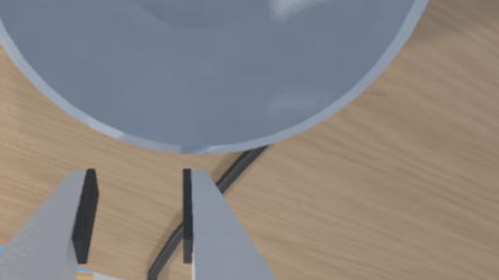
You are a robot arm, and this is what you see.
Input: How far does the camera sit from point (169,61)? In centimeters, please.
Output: The depth is 13.6 cm.
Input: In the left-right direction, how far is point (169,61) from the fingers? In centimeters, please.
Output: Probably 0.8 cm right.
